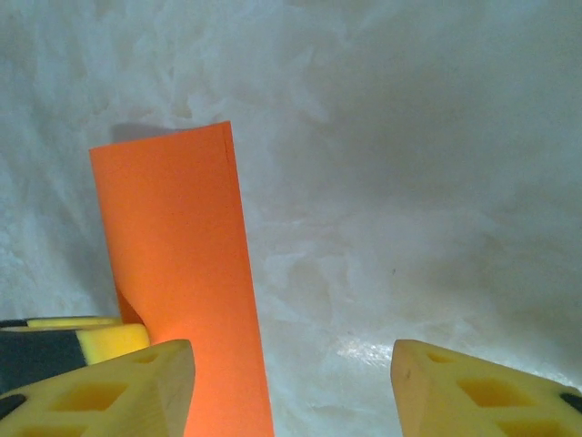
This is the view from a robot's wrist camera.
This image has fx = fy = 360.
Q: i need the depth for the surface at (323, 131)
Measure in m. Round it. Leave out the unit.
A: 0.12
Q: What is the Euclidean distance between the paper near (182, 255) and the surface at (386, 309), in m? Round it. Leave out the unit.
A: 0.11
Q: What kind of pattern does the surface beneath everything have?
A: It has a mottled, marble-like pattern in pale grey tones.
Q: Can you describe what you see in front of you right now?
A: An orange piece of paper or similar sheet lies on a pale, marbled surface. A black and yellow object touches its left edge, and two yellow gripper fingers reach in from the bottom corners of the view.
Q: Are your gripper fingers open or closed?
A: Open
